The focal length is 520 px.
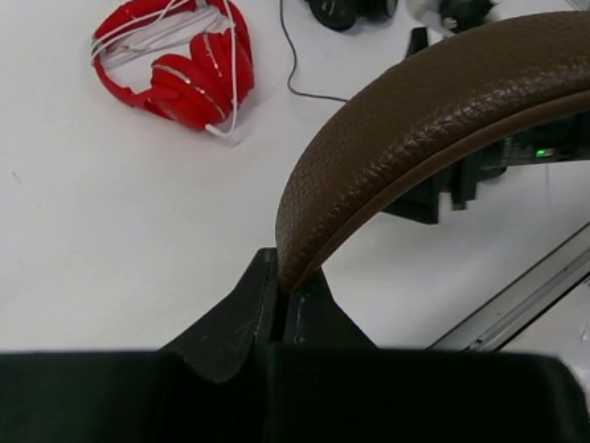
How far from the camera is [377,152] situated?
3.89 inches

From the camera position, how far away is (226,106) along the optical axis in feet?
1.779

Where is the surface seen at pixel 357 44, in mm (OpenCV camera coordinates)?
(79, -223, 644)

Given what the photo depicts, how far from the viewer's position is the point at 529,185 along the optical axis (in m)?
0.587

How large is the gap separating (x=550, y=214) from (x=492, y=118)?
545 millimetres

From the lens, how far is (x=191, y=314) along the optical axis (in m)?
0.506

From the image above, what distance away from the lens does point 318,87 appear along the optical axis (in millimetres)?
615

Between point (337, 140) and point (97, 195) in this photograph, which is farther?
point (97, 195)

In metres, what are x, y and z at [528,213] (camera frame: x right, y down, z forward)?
(0.261, -0.009, 0.572)

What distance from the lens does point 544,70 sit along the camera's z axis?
87mm

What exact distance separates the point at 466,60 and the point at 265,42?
0.573m

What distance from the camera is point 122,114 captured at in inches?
22.91

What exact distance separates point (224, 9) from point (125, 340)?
0.396 meters

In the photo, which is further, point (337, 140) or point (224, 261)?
point (224, 261)

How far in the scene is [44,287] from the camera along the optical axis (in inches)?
19.88

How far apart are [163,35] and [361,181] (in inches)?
23.42

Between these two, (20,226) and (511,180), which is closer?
(20,226)

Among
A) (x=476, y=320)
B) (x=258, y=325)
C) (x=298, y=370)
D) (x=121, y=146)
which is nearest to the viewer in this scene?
(x=298, y=370)

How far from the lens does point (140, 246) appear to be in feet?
1.731

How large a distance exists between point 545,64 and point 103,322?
482 mm

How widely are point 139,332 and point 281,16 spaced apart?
0.417 meters

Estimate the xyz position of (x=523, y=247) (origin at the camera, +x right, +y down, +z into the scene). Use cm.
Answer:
(24.8, 2.9, 55.6)

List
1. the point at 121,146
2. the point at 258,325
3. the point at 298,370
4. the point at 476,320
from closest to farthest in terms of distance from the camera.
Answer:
the point at 298,370, the point at 258,325, the point at 476,320, the point at 121,146
